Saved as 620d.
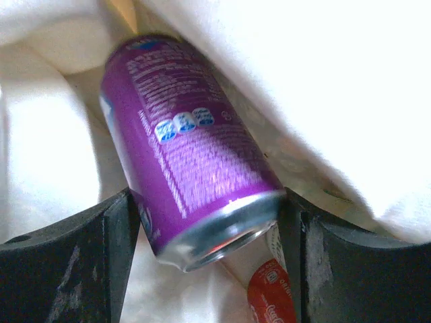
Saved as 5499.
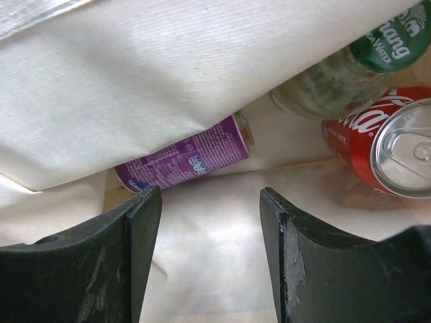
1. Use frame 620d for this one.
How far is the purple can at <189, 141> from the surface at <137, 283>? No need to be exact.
roughly 13 centimeters
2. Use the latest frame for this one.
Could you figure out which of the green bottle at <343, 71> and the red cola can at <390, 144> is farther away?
the red cola can
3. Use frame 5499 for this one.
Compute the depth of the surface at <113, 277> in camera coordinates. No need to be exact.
roughly 8 centimeters
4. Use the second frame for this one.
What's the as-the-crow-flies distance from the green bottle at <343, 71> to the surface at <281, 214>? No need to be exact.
roughly 7 centimeters
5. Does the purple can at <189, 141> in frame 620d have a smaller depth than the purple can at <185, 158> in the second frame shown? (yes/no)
yes
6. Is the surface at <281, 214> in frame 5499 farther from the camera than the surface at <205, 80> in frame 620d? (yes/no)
no
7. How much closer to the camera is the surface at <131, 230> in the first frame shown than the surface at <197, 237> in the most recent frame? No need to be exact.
10 centimeters
